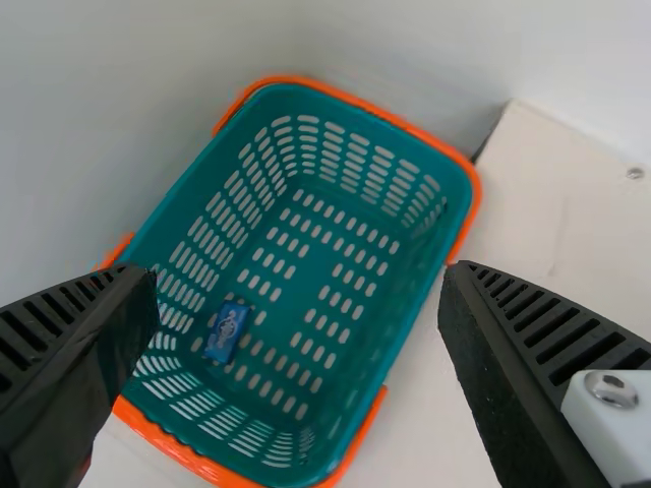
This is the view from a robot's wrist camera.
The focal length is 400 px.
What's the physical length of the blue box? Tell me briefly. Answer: The length of the blue box is about 7.6 cm.
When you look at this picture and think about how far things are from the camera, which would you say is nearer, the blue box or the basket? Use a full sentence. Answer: Comparing the blue box and the basket, the smaller distance from the camera belongs to the blue box.
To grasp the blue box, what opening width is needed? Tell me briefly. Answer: The estimated width of the blue box is 3.8 cm.
